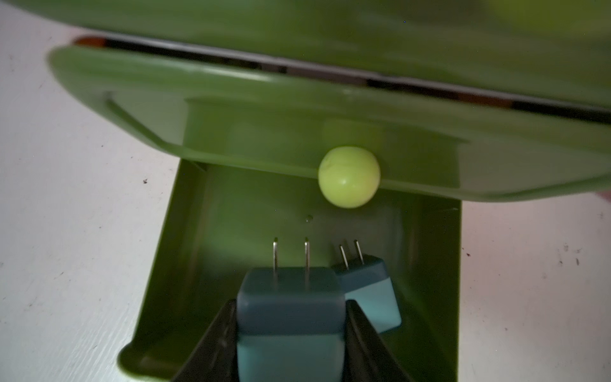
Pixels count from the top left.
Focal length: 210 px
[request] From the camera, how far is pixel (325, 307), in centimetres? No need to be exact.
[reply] around 7 cm
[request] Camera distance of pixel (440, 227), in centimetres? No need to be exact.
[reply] around 16 cm
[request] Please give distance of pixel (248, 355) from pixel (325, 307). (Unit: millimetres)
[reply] around 29 mm
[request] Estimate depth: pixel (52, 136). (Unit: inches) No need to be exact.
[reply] around 8 in
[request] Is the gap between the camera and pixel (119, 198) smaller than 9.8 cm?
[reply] no
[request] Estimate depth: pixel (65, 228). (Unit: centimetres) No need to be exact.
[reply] around 18 cm
